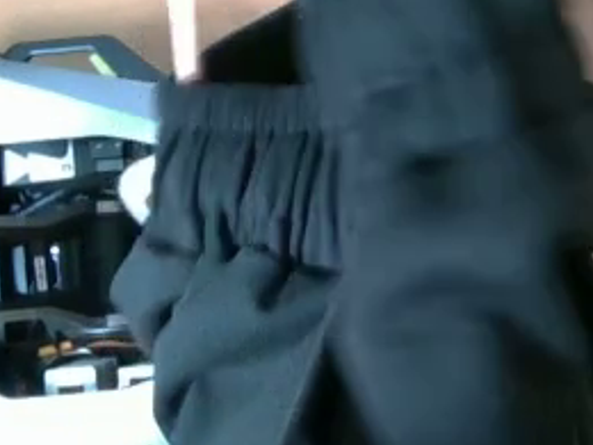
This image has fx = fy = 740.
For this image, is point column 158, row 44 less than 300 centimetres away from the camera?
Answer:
yep
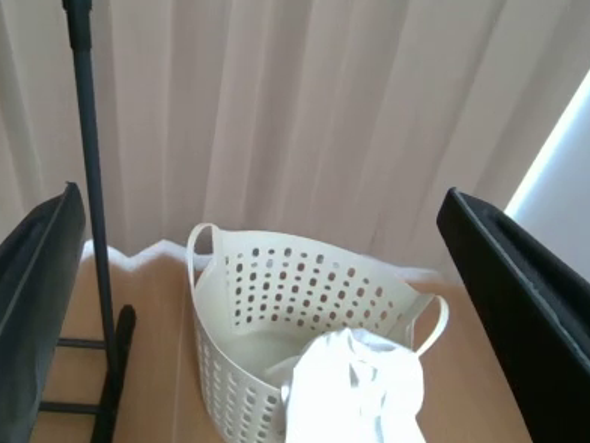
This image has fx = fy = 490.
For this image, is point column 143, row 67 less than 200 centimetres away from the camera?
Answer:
yep
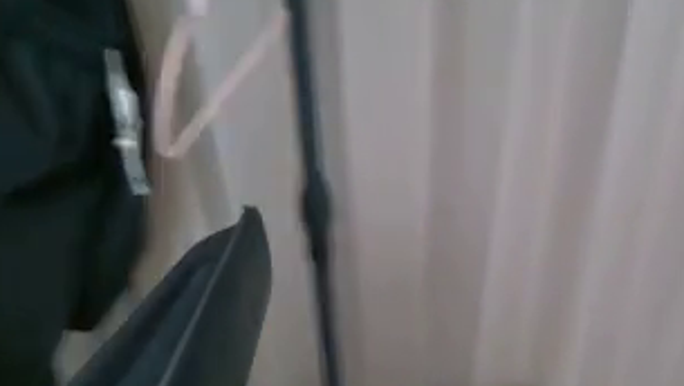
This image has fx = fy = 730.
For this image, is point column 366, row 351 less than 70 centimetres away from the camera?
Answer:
nope
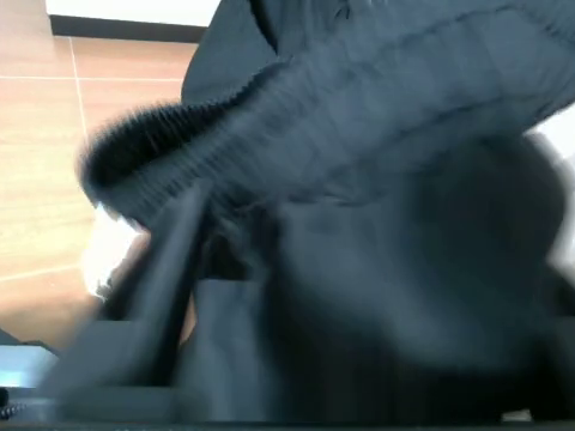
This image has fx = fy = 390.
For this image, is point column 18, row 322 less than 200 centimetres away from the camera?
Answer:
yep
